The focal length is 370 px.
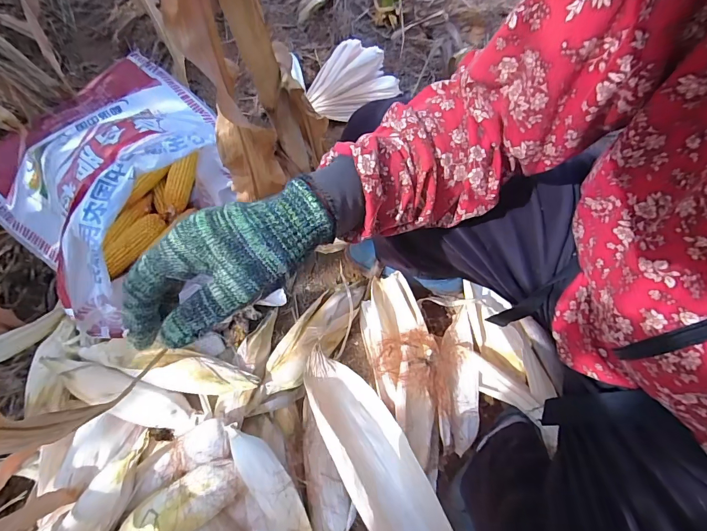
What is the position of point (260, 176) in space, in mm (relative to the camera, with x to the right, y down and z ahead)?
(-141, -135, 564)

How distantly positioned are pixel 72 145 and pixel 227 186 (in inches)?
12.01

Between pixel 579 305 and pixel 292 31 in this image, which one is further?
pixel 292 31

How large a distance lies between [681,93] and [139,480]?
2.490ft

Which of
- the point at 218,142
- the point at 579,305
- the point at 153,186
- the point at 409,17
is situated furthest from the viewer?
the point at 409,17

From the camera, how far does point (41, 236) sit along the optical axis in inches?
31.54

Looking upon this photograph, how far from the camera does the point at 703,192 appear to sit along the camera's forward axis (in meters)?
0.201

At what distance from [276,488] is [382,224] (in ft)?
1.475

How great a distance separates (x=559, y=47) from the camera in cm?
22.4

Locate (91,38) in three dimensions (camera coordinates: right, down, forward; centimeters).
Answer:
(-81.2, -70.4, 115.4)

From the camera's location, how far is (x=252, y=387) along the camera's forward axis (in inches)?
25.32

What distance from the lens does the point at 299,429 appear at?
0.671 metres

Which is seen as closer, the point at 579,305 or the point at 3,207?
the point at 579,305

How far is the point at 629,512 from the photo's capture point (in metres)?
0.318

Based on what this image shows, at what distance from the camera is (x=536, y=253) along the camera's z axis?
0.436 meters

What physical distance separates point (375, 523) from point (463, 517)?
0.460 metres

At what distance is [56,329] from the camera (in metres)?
0.753

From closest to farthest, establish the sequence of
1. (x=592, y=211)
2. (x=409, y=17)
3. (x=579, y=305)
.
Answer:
1. (x=592, y=211)
2. (x=579, y=305)
3. (x=409, y=17)

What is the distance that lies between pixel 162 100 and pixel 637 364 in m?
1.079

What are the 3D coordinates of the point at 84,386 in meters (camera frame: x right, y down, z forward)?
(-0.461, 0.207, 0.639)

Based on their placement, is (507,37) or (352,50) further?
(352,50)

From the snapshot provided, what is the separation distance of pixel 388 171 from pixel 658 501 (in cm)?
35.5

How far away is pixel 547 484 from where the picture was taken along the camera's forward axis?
0.404m
